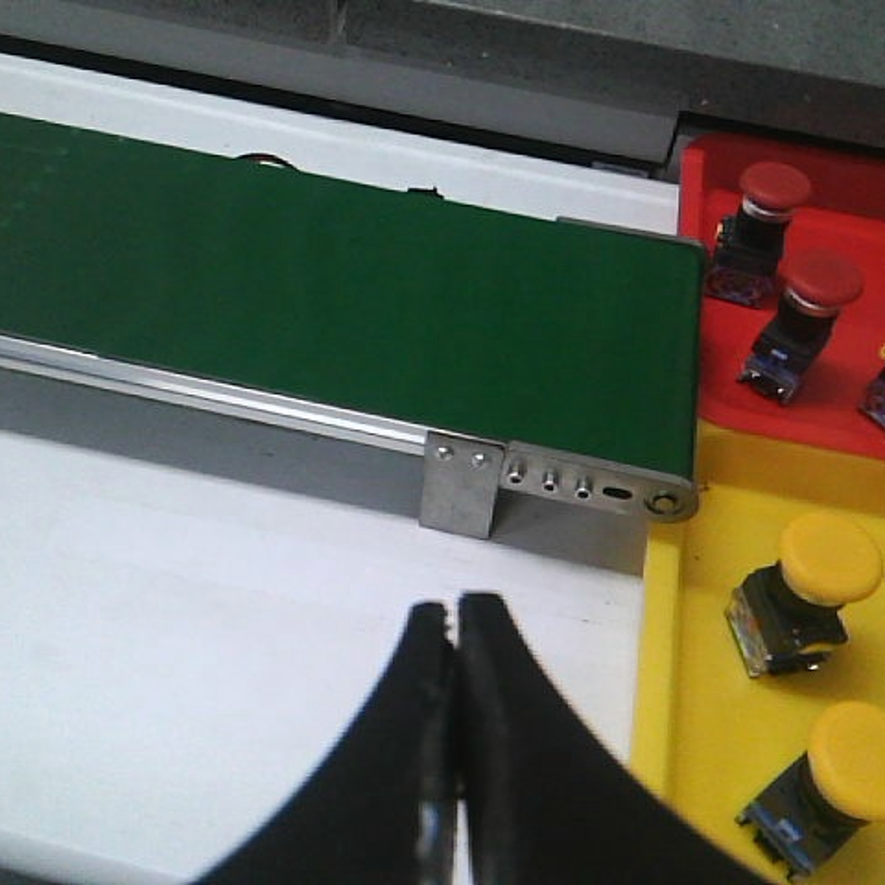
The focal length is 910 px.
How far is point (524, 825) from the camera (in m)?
0.07
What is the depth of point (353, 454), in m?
0.45
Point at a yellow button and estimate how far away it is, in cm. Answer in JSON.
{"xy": [869, 766], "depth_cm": 28.8}
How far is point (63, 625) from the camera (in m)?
0.38
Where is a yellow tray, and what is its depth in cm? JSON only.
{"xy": [718, 729], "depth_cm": 36.9}
